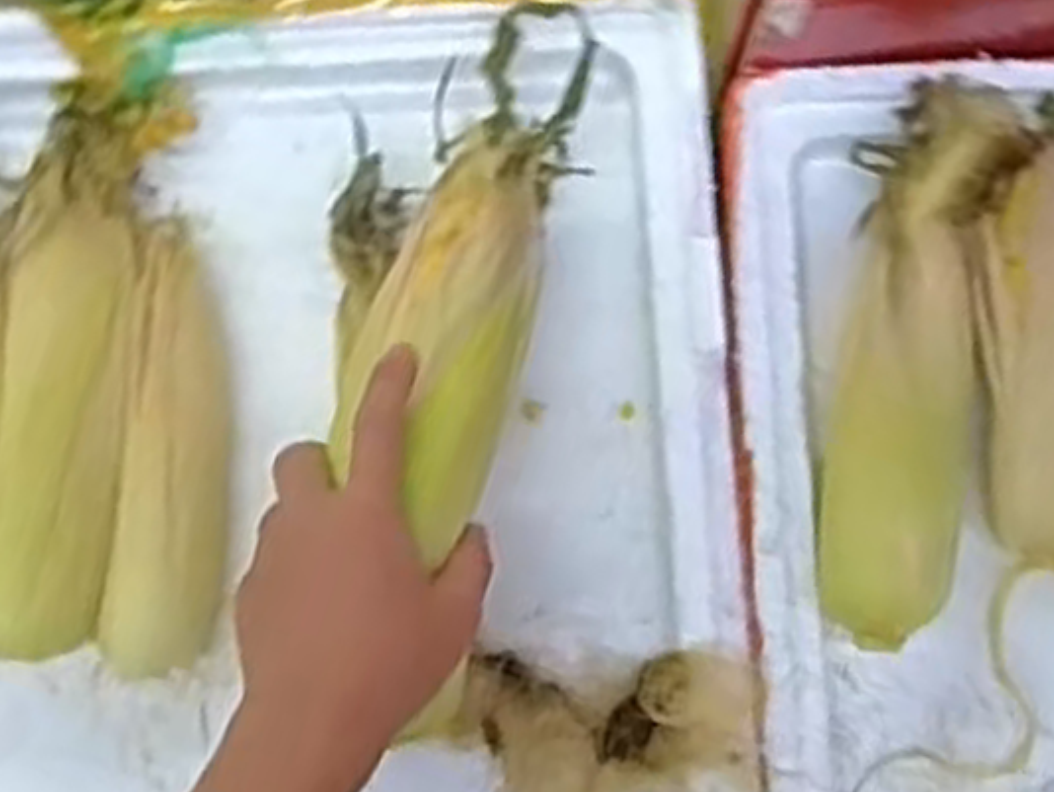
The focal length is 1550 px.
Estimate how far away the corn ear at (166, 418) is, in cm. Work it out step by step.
Edges: (184, 219), (132, 678)
True size ≈ 20.6 cm
Size in the image = sqrt((184 - 132)^2 + (678 - 219)^2) = 462 px
Distance = focal length * true size / size in the image = 1550 * 20.6 / 462 = 69.1 cm
